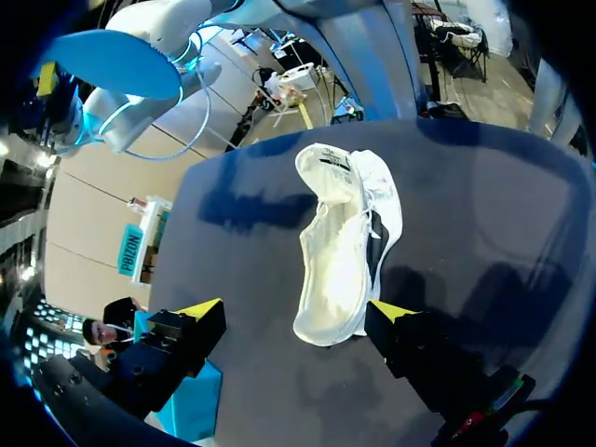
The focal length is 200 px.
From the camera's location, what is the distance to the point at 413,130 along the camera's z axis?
296 millimetres

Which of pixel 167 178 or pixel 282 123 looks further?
pixel 282 123

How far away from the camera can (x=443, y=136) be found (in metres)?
0.258

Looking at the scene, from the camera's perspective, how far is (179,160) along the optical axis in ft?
5.695

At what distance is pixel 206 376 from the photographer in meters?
0.322

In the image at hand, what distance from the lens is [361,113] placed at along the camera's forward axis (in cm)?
89.8

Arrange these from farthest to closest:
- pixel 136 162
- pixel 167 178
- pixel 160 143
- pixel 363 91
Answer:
pixel 167 178
pixel 160 143
pixel 136 162
pixel 363 91

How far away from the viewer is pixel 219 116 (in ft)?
6.475

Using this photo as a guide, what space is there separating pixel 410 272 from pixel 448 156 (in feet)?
0.691

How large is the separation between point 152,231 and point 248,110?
1.934 meters

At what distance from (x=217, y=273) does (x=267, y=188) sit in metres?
0.249

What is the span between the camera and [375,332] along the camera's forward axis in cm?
8.8

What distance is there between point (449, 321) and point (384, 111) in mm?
721

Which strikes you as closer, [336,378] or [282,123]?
[336,378]

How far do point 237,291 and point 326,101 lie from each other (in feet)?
6.338

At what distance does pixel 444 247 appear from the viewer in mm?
222

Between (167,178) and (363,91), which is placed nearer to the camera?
(363,91)

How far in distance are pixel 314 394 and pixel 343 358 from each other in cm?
9.2

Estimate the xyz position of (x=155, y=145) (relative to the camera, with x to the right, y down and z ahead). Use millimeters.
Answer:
(-1403, -824, 1473)

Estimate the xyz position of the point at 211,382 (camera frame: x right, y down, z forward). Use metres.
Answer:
(-0.201, 0.366, 0.328)

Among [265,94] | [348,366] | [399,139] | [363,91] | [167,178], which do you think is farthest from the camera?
[265,94]

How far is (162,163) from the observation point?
1.592 meters

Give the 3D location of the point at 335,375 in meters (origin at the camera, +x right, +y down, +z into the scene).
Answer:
(0.062, 0.233, 0.242)
